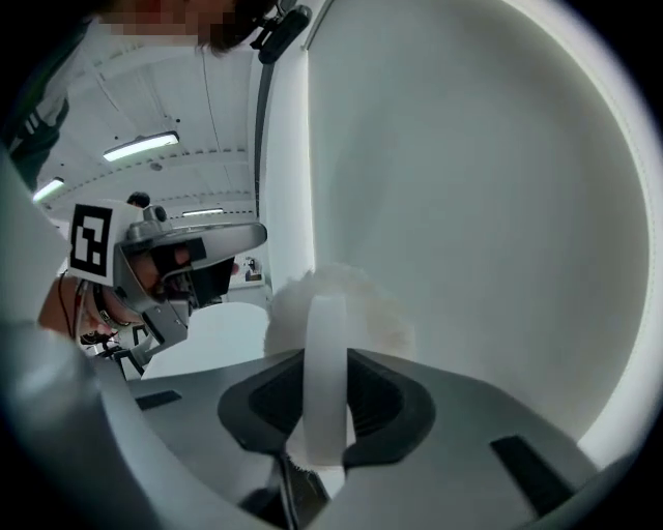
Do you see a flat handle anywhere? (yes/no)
Yes.

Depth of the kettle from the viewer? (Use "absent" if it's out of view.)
absent

